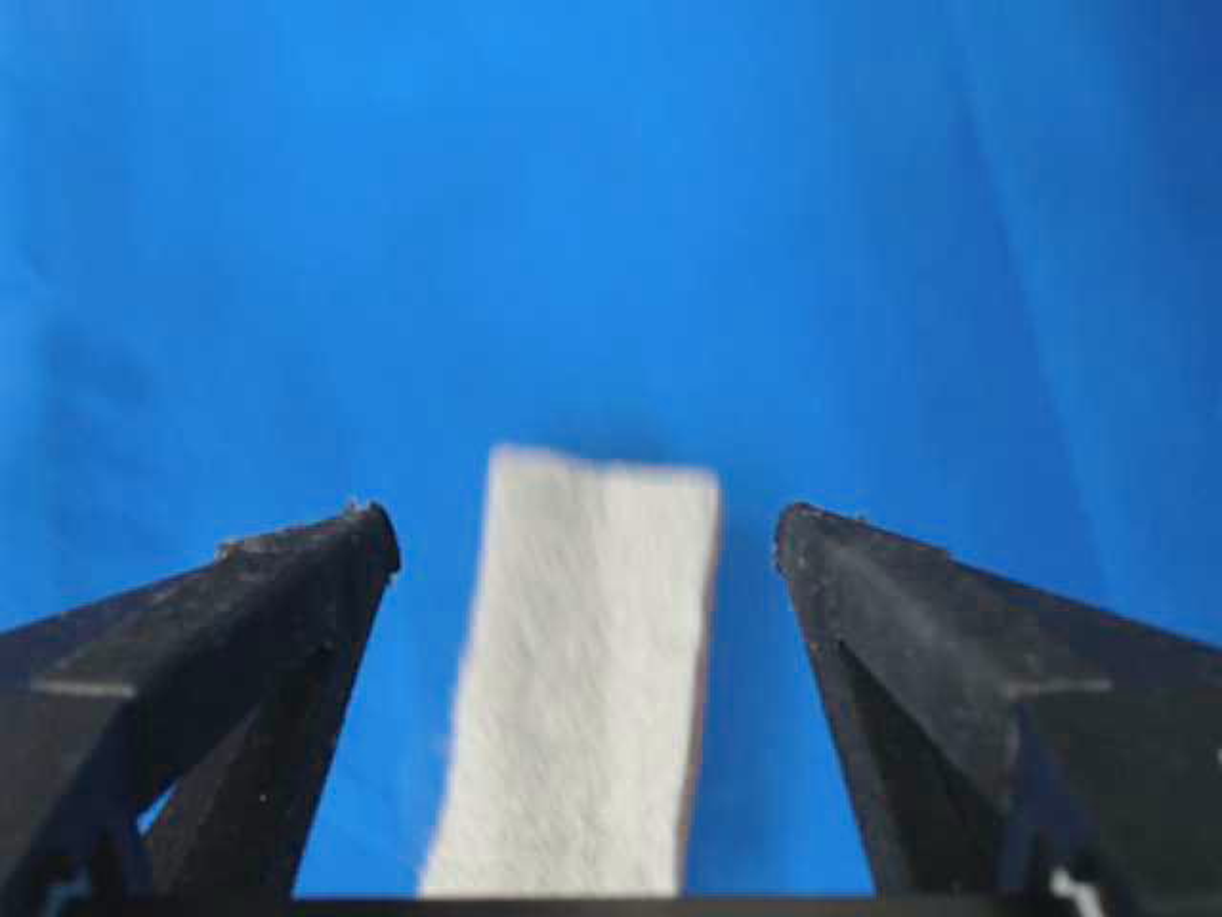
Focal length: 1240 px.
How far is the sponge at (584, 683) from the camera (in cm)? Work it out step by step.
Physical span: about 5.5 cm
Opposite edges: (461, 670), (702, 697)
Span in the image = sqrt((702 - 461)^2 + (697 - 670)^2) = 243 px
Distance from the camera = focal length * physical span / span in the image = 1240 * 5.5 / 243 = 28.1 cm
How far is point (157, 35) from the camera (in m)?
0.361
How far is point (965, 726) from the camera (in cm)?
9.4
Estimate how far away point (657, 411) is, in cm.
32.6
